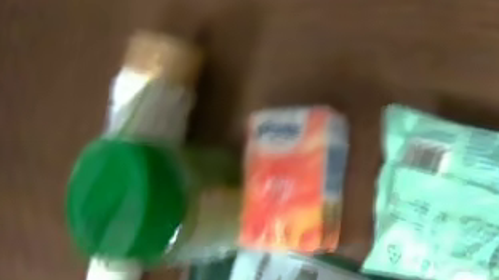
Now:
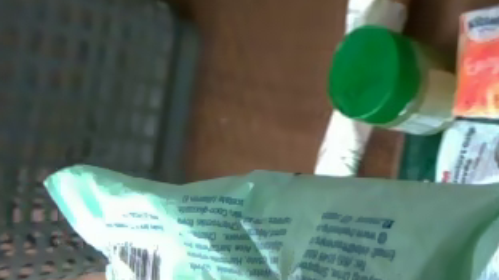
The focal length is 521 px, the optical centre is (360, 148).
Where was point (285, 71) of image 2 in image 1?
[59, 148]
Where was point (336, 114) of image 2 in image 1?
hidden
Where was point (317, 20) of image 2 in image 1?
[95, 86]
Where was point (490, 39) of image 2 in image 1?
[281, 151]
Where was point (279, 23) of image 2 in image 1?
[53, 85]
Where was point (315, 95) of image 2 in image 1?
hidden
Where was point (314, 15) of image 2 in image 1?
[93, 81]
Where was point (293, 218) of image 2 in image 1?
out of view
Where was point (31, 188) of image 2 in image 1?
out of view
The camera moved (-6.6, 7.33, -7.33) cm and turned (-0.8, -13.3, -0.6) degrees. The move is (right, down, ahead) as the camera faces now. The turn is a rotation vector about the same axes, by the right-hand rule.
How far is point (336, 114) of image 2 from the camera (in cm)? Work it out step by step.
Match in image 1: hidden, so can't triangulate
Depth ≈ 44.8 cm
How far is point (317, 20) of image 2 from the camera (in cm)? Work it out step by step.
Match in image 1: (95, 86)
Lens distortion: small
With the camera's turn undone = (95, 86) rotated by (0.8, 13.3, 0.6) degrees = (234, 82)
Parallax in x = 234 − 317 = -83 px
Pixels from centre = 234 − 360 = -126 px
Depth = (focal length × move right − pixels from centre × move ahead) ÷ parallax = (521 × (-6.6) − (-126) × (-7.33)) ÷ (-83) = (-3438.6 − 923.58) ÷ (-83) = -4362.18 ÷ (-83) = 52.6 cm
